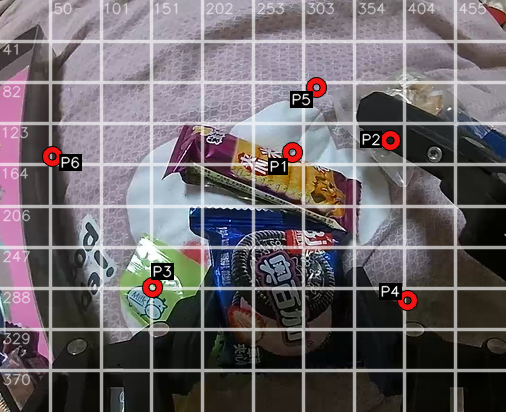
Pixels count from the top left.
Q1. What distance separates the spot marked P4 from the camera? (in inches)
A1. Roughly 4.6 in.

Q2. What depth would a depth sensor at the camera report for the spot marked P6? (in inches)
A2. Around 5.6 in.

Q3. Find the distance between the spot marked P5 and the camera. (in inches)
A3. Roughly 5.7 in from the viewpoint.

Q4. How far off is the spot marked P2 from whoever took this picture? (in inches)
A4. Around 3.6 in.

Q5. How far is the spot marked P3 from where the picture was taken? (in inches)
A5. Around 4.7 in.

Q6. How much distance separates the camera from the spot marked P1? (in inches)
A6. Its depth is about 5.3 in.

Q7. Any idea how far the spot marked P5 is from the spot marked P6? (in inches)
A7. ~6.3 in

